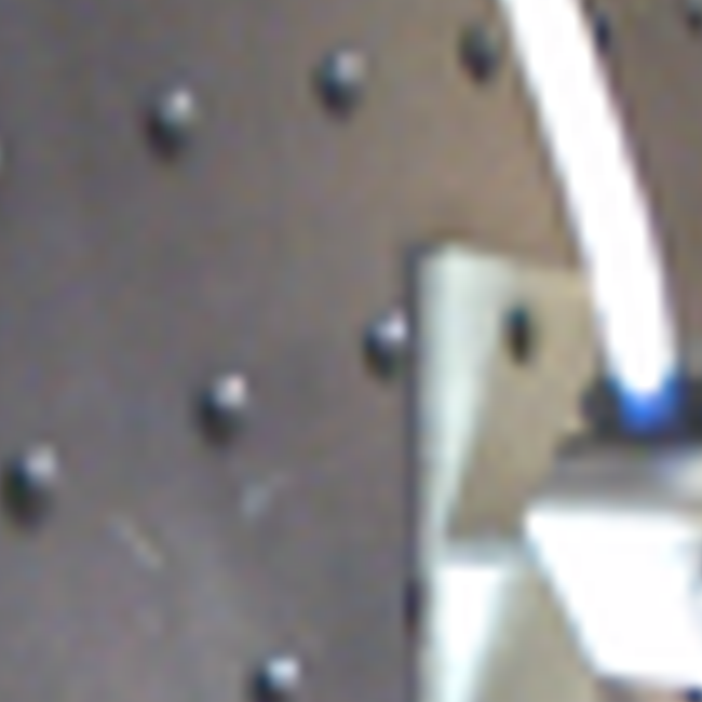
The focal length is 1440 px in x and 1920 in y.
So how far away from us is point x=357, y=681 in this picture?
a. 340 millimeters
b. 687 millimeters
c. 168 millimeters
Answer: c
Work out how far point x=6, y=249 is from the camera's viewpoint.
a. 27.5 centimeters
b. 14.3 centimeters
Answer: b
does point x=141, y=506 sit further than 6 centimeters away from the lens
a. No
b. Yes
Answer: b
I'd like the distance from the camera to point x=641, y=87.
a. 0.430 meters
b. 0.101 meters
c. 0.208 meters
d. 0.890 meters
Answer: c
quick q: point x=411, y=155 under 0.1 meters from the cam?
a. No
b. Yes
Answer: a
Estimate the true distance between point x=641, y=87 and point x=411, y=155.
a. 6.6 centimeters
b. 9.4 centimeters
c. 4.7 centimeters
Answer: c
